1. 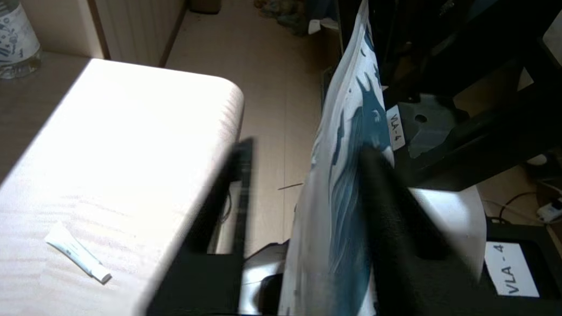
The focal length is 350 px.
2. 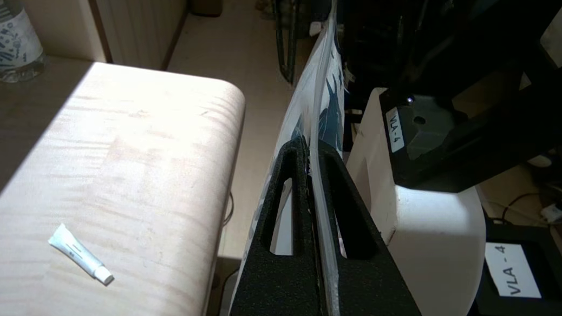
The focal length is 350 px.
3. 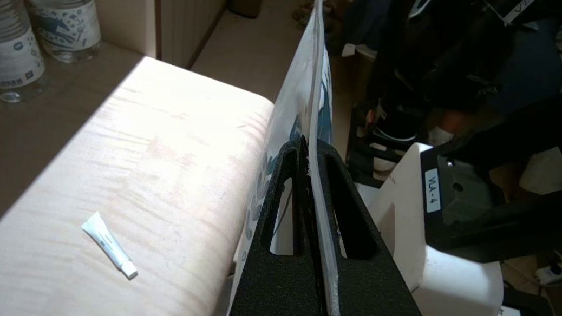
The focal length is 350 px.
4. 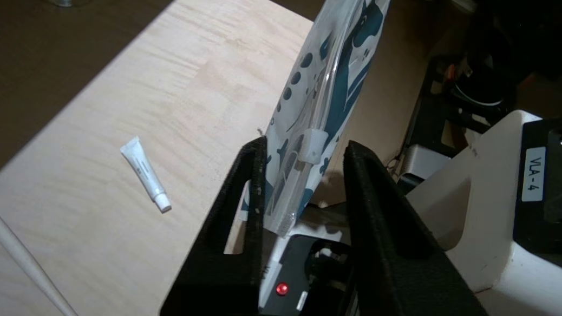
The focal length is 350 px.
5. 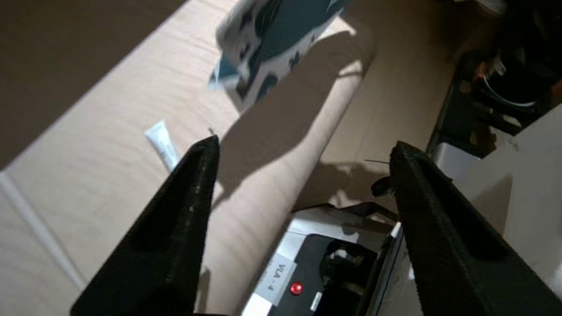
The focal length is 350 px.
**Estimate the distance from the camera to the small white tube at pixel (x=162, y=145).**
About 0.30 m.

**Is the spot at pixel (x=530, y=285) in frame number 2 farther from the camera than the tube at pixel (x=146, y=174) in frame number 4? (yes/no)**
Yes.

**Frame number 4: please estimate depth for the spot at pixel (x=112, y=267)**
About 0.27 m.

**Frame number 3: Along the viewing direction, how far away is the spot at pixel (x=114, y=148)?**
About 0.39 m.

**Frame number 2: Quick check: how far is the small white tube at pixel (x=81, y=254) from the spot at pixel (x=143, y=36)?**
About 1.16 m.

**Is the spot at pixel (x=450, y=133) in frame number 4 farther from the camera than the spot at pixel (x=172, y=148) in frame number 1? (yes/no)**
Yes.

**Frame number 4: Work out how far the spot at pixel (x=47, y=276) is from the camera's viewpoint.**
About 0.26 m.

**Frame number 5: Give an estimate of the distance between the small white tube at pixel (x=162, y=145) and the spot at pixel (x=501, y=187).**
About 0.28 m.

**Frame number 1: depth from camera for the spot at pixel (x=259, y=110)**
About 1.45 m.

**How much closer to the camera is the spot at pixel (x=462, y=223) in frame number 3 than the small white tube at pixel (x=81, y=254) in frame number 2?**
0.07 m.

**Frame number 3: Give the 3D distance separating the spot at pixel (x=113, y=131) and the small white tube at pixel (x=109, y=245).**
About 0.14 m.

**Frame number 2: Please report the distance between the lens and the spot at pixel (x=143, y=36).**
About 1.28 m.

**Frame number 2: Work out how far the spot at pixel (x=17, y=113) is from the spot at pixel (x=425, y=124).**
About 0.43 m.

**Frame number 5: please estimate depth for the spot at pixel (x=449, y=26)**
About 1.56 m.

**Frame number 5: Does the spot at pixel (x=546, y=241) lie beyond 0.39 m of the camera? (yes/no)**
No.

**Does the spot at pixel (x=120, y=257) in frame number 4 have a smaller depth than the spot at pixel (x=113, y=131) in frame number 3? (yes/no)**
Yes.

